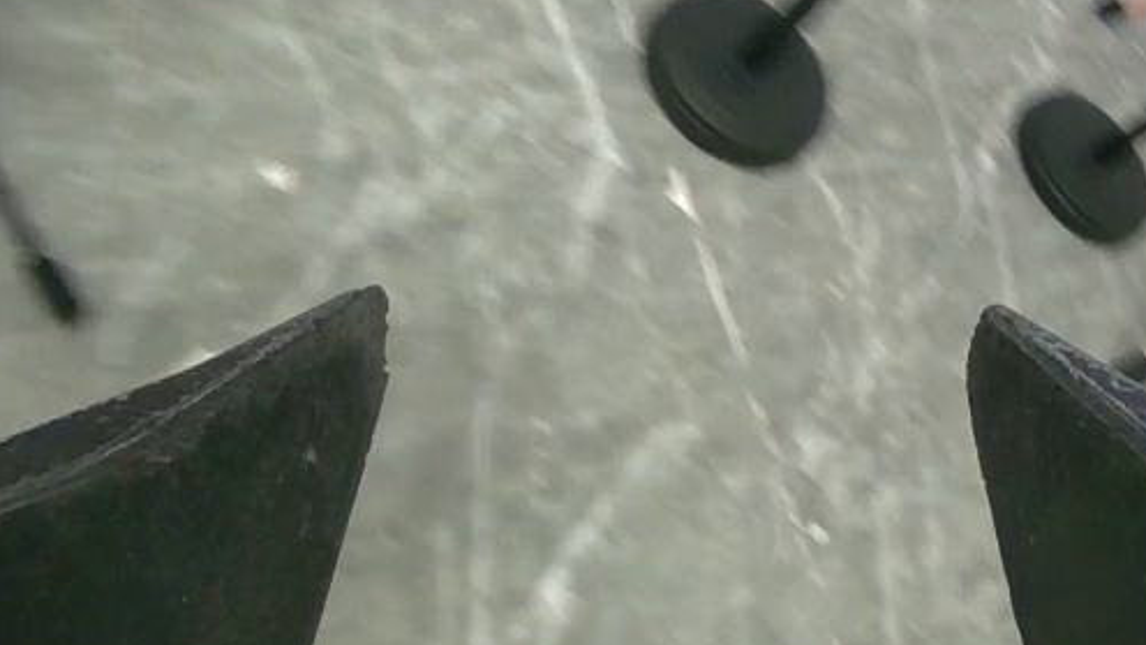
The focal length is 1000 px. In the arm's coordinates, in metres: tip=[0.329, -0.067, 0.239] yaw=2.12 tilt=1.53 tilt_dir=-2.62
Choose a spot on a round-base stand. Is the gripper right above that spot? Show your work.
Round-base stand: at (749, 112)
Spot straight below the gripper: (335, 628)
Offset right in the picture ≈ 0.139 m
Offset up in the picture ≈ 0.258 m
Picture right, in the arm's axes = (cos(yaw), sin(yaw)) = (cos(2.12), sin(2.12)) = (-0.522, 0.853)
Picture up, in the arm's axes = (-sin(yaw), cos(yaw)) = (-0.853, -0.522)
Move = offset right * picture right + offset up * picture up = 0.139 * (-0.522, 0.853) + 0.258 * (-0.853, -0.522) = (-0.293, -0.016) m
Target = tip + move = (0.329, -0.067) + (-0.293, -0.016) = (0.036, -0.083) m
Length of the move = sqrt((-0.293)^2 + (-0.016)^2) = 0.293 m
Lined up (within 0.02 m)? 0.293 >= 0.02, so no
